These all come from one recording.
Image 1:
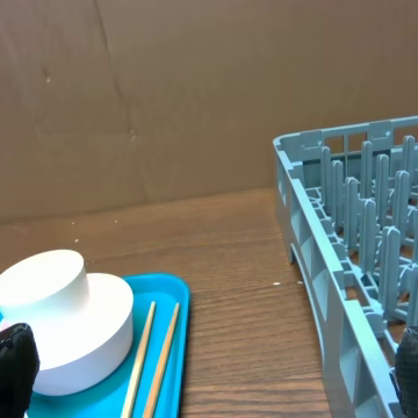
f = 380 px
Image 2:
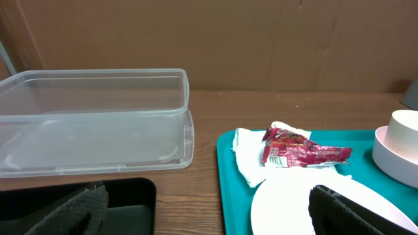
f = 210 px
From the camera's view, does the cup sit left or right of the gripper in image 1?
Left
